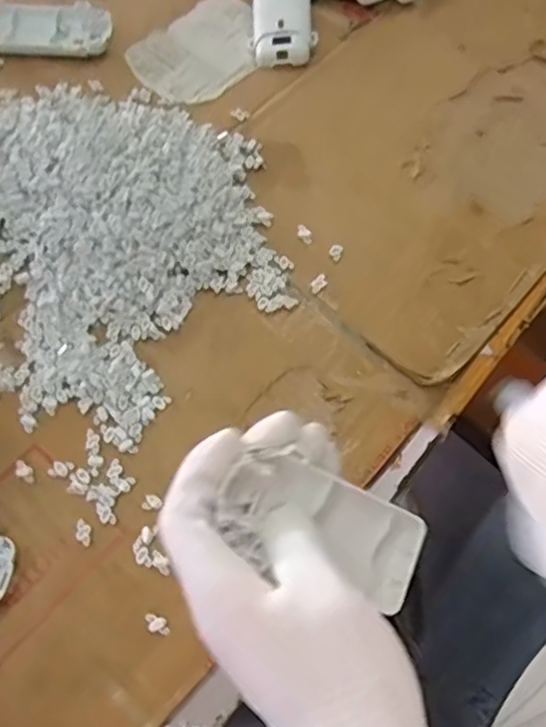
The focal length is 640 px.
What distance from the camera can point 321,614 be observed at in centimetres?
22.5

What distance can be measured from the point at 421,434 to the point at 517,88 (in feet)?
0.977

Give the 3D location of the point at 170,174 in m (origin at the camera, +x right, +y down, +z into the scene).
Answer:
(-0.066, -0.122, 0.420)

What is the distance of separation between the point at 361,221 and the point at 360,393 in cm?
12.6

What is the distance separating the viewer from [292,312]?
412 millimetres

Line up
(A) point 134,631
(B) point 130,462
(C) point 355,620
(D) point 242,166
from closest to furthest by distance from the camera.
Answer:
1. (C) point 355,620
2. (A) point 134,631
3. (B) point 130,462
4. (D) point 242,166

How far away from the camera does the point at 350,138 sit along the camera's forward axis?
475 millimetres

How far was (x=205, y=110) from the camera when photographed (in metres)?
0.479

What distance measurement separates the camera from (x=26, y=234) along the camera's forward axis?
0.419 meters

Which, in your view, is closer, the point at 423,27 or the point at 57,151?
the point at 57,151

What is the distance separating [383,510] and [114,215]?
0.805 feet

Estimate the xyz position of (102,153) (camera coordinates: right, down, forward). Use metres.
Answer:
(-0.109, -0.133, 0.415)

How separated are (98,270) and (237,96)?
0.182m

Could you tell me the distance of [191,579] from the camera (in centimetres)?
23.8

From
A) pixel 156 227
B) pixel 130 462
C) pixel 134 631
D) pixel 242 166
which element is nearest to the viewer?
pixel 134 631

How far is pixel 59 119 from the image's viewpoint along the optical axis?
1.425ft

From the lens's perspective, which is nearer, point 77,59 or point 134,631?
point 134,631

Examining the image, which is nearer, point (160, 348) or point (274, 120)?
point (160, 348)

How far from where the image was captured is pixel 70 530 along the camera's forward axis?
0.350 m

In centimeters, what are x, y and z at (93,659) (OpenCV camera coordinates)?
(-9.2, 15.2, 32.2)

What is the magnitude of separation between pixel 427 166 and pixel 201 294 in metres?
0.186

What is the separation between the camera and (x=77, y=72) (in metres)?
0.487

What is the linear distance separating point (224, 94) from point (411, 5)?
0.179 m
